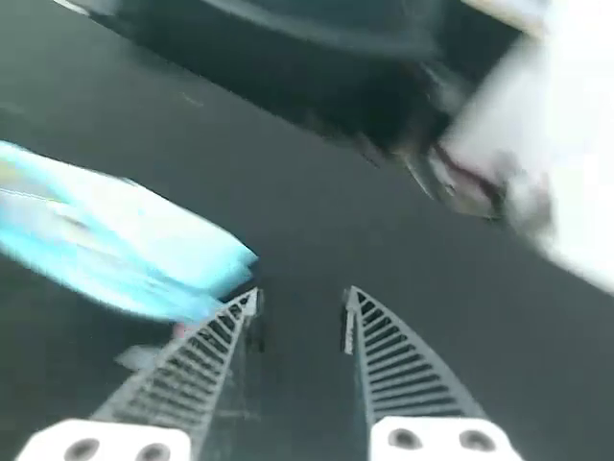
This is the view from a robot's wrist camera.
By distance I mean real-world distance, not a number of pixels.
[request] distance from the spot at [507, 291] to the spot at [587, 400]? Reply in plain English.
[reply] They're about 11.0 centimeters apart.
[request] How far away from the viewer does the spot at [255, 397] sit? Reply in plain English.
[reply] Around 30.1 centimeters.
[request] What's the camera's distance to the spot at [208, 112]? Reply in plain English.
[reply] 45.6 centimeters or so.
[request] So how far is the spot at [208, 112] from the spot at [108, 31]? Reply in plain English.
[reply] approx 16.0 centimeters
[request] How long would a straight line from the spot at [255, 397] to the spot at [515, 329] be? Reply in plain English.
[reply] Best guess: 24.8 centimeters.
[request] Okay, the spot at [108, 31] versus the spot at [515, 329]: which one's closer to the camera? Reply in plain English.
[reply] the spot at [515, 329]
